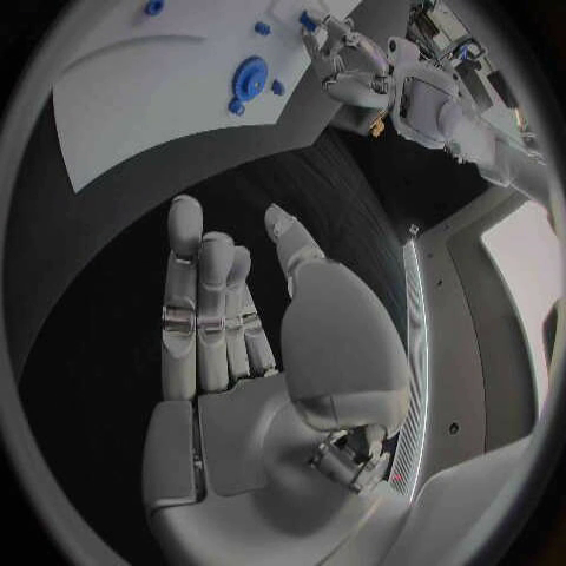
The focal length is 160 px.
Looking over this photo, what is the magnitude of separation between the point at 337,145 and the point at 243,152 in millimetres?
2275

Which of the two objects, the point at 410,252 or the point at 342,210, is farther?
the point at 410,252

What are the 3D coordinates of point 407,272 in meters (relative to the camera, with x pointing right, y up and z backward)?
(1.947, 0.116, -1.935)

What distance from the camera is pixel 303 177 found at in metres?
1.27

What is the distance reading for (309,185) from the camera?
127.8cm

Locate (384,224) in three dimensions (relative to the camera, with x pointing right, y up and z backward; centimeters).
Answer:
(157.5, 68.6, -198.3)

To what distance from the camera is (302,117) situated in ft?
1.25

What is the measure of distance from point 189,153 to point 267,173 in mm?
992

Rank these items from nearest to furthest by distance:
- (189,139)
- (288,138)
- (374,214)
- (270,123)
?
(189,139) → (270,123) → (288,138) → (374,214)

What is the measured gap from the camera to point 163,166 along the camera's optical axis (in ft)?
0.59

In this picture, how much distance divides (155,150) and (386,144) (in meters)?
2.96

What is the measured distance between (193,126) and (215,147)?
84mm

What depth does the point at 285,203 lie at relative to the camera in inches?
42.74

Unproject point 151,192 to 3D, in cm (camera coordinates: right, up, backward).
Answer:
(-20.4, 11.6, -19.2)

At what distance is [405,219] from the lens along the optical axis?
2183 mm

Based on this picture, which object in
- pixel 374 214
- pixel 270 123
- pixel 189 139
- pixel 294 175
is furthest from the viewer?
pixel 374 214

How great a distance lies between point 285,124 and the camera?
0.36m

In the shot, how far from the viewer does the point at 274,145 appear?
16.29 inches

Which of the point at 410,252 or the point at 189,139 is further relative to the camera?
the point at 410,252

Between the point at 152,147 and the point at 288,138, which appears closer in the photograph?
the point at 152,147

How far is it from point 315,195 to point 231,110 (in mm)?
1237

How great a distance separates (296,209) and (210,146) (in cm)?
95.7

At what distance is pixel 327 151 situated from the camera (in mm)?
1654
